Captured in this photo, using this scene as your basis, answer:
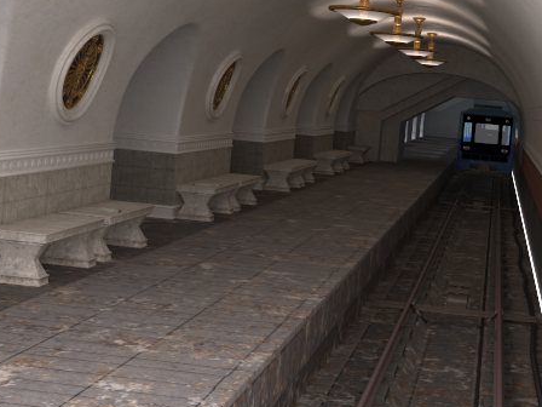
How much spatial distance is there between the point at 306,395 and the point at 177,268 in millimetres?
2079

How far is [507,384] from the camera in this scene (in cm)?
1172

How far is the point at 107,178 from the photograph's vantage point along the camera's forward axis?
13544 mm

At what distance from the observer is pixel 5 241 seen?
414 inches

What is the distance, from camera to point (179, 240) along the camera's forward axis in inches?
559

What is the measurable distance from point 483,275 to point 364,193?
12.7 ft

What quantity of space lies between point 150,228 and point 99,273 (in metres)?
3.73

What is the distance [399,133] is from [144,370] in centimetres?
2963

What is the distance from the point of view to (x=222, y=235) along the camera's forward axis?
14.9 m

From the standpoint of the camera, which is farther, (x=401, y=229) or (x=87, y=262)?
(x=401, y=229)

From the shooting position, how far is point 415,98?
35.4m

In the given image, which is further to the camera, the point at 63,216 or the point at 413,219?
the point at 413,219

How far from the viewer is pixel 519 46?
15.3m

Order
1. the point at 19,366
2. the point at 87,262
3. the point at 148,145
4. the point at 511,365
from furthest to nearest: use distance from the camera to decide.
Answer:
1. the point at 148,145
2. the point at 511,365
3. the point at 87,262
4. the point at 19,366

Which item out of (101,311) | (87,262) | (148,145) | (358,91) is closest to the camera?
(101,311)

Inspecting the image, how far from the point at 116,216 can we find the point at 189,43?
409cm

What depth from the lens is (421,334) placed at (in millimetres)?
14695

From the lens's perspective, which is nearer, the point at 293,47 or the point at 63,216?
the point at 63,216

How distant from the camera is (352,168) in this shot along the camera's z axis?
102 feet

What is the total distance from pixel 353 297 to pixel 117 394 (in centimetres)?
655

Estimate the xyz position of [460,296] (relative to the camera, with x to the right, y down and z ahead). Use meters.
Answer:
(2.94, 1.44, 16.62)

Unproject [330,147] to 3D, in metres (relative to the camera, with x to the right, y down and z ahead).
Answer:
(1.72, -1.62, 30.91)

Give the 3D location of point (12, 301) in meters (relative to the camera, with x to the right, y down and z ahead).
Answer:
(-2.24, 0.84, 9.80)
